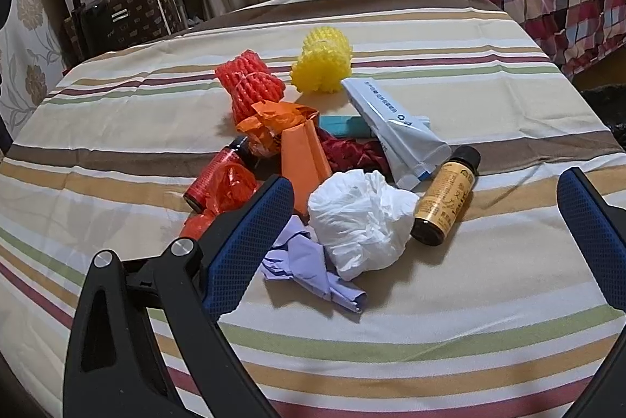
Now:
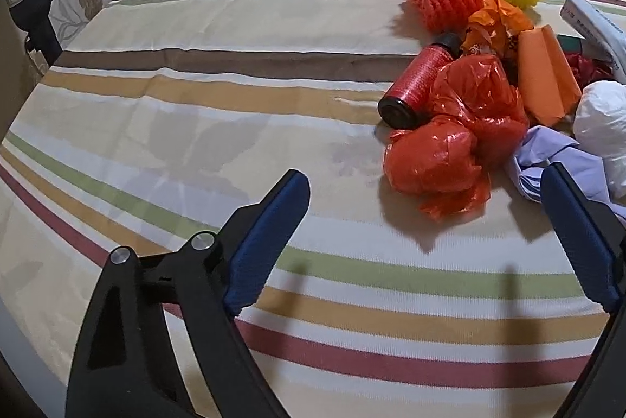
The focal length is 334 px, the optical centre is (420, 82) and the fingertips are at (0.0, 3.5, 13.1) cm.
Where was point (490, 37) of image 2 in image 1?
[259, 138]
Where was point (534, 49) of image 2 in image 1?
[292, 146]
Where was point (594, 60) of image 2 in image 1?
[371, 142]
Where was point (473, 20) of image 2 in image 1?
[241, 127]
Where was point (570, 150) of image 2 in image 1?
[300, 237]
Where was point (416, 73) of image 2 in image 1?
[210, 171]
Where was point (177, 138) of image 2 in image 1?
[82, 221]
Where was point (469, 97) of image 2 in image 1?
[217, 197]
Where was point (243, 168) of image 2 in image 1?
[115, 244]
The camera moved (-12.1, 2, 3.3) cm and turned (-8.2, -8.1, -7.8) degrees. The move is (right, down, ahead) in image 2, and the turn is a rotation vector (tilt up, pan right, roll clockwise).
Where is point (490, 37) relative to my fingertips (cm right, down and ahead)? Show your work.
Match in image 1: (259, 138)
Lens distortion: too large to triangulate
Depth ~ 19.1 cm
Right of the camera ~ 4.1 cm
Down from the camera ~ -2.7 cm
Offset = (right, down, depth) - fingertips = (4.1, -2.7, 19.1) - (0.0, 3.5, 13.1) = (4.1, -6.2, 6.0) cm
Between the fingers? no
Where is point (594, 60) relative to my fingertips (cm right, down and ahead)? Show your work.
Match in image 1: (371, 142)
Lens distortion: too large to triangulate
Depth ~ 19.2 cm
Right of the camera ~ 11.1 cm
Down from the camera ~ -1.4 cm
Offset = (right, down, depth) - fingertips = (11.1, -1.4, 19.2) - (0.0, 3.5, 13.1) = (11.1, -4.9, 6.1) cm
Between the fingers? no
